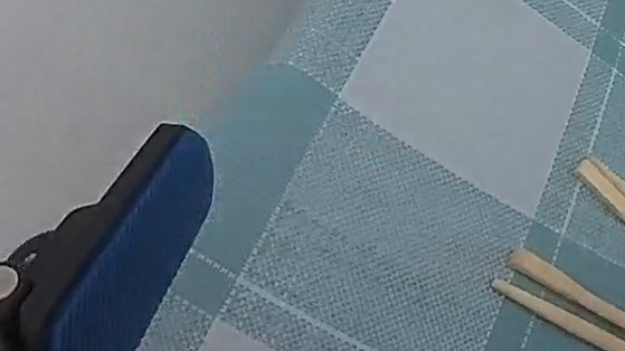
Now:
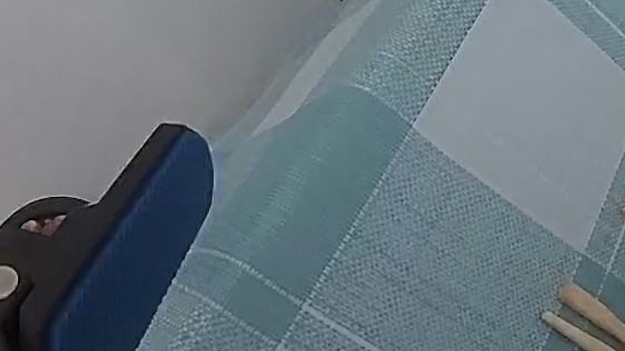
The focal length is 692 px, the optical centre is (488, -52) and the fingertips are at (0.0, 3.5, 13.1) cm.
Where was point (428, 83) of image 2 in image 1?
[353, 53]
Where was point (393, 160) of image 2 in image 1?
[320, 131]
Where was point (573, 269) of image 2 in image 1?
[522, 235]
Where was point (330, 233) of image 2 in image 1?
[260, 206]
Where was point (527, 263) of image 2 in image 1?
[472, 230]
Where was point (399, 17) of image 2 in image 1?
out of view
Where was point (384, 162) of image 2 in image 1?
[311, 133]
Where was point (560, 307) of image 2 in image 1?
[512, 274]
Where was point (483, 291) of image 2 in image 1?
[426, 259]
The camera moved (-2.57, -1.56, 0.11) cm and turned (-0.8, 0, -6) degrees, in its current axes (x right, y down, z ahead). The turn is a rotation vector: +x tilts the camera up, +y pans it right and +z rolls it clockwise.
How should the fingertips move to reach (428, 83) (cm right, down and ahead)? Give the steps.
Match in image 1: (353, 53)
Lens distortion: small
Without the rotation = (353, 53) rotated by (0.8, 0, 6) degrees = (344, 29)
Shift in x = 344 − 428 = -84 px
Pixels from centre = 344 − 488 = -144 px
Depth = (focal length × move right − pixels from centre × move ahead) ÷ shift = (692 × (-2.57) − (-144) × 0.11) ÷ (-84) = (-1778.44 − (-15.84)) ÷ (-84) = -1762.6 ÷ (-84) = 21.0 cm
Right of the camera = (x − centre x) × depth ÷ focal length = (428 − 488) × 21.0 ÷ 692 = -1.8 cm
Down from the camera = (y − centre y) × depth ÷ focal length = (83 − (-52)) × 21.0 ÷ 692 = 4.1 cm
Offset = (right, down, depth) − fingertips = (-1.8, 4.1, 21.0) − (0.0, 3.5, 13.1) = (-1.8, 0.6, 7.9) cm
Would closing now pinch that exact spot? no
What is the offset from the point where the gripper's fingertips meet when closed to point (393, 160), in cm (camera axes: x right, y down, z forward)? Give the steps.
Match in image 1: (320, 131)
Lens distortion: small
Without the rotation = (320, 131) rotated by (0.8, 0, 6) degrees = (303, 102)
Shift in x = 303 − 393 = -90 px
Pixels from centre = 303 − 488 = -185 px
Depth = (focal length × move right − pixels from centre × move ahead) ÷ shift = (692 × (-2.57) − (-185) × 0.11) ÷ (-90) = (-1778.44 − (-20.35)) ÷ (-90) = -1758.09 ÷ (-90) = 19.5 cm
Right of the camera ≈ -2.8 cm
Down from the camera ≈ 6.3 cm
Offset = (right, down, depth) − fingertips = (-2.8, 6.3, 19.5) − (0.0, 3.5, 13.1) = (-2.8, 2.8, 6.4) cm
Would closing now pinch that exact spot? no
